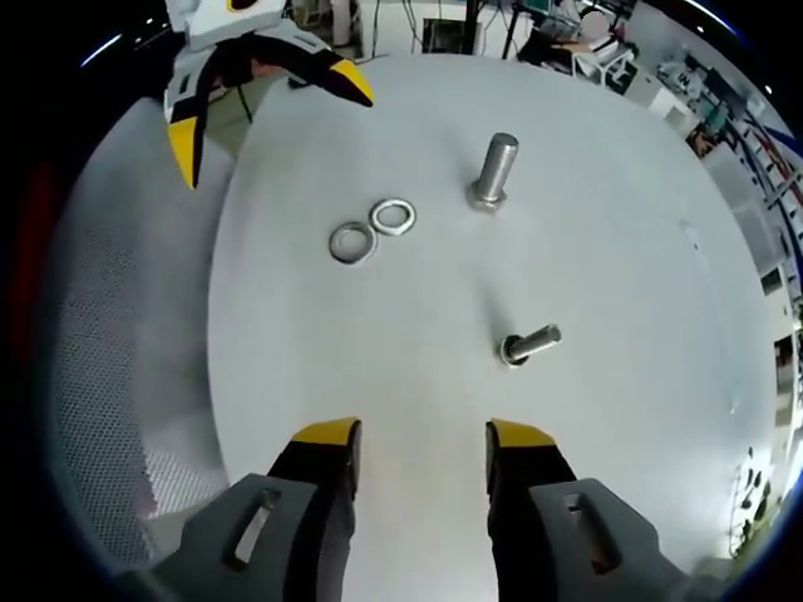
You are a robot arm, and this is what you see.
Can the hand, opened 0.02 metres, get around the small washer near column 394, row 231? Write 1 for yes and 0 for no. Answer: 0
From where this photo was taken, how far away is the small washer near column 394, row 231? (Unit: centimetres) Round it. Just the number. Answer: 19
